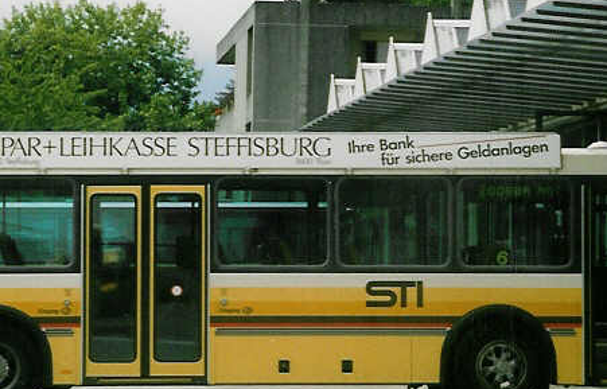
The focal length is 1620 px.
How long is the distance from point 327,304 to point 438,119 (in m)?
12.0

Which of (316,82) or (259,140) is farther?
(316,82)

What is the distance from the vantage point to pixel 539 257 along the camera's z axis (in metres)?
16.8

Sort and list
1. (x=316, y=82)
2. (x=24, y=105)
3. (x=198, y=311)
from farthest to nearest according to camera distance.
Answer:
(x=316, y=82)
(x=24, y=105)
(x=198, y=311)

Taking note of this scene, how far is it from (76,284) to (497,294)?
4.27 meters

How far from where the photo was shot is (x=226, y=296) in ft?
53.7

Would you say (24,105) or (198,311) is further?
(24,105)

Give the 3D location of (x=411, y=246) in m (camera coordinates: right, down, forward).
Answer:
(1.10, 0.54, 16.72)

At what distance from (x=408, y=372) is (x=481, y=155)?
2.35 meters

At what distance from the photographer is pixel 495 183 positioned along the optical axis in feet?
55.4

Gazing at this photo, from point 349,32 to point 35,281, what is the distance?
41.3 m

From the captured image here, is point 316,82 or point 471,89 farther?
point 316,82

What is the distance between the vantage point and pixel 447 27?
86.4 feet

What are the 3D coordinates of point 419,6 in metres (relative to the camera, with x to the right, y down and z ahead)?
(4.06, -6.63, 57.62)

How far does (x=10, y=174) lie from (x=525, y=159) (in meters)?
5.30

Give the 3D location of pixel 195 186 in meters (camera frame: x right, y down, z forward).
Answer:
(-1.10, -0.08, 16.60)

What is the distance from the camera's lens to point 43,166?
644 inches

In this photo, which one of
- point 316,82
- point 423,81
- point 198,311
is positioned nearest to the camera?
point 198,311

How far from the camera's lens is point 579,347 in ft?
54.7

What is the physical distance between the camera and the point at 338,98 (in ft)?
114

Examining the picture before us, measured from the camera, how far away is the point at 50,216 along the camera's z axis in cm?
1629

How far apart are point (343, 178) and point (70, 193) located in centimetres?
281

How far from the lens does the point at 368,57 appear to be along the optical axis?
5733cm
